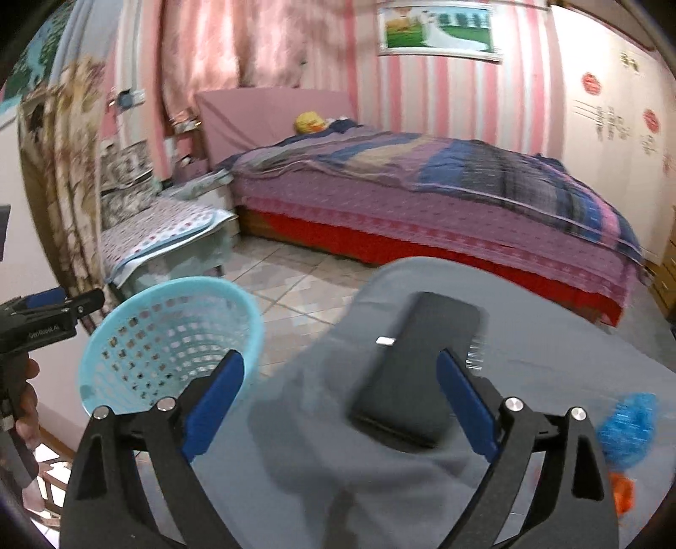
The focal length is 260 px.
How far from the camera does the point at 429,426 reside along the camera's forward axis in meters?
0.153

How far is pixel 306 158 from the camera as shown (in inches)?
43.42

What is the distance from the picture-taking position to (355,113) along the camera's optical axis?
8.610 feet

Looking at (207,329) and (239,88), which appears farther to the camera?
(239,88)

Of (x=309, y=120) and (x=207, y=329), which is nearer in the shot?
(x=207, y=329)

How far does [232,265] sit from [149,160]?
0.712 m

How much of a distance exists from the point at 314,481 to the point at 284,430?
0.047 m

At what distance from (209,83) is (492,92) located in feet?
8.218

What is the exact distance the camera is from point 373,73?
7.339 feet

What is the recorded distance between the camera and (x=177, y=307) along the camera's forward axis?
0.331m

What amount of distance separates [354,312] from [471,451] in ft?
0.599

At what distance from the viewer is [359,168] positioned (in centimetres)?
97.3

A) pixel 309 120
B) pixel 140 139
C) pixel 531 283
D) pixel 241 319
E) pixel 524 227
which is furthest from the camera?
pixel 309 120

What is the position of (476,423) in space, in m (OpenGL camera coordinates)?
(0.046, -0.049, -0.068)

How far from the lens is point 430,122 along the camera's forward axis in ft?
7.513

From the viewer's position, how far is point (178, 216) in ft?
2.134

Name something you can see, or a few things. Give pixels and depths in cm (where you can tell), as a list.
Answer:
- grey table (296, 444): 15.7 cm
- basket (169, 304): 32.5 cm
- blurred blue crumpled scrap (630, 427)
- long black case (416, 363): 19.7 cm

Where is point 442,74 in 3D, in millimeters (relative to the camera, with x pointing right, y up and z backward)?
(1067, 2085, -1910)
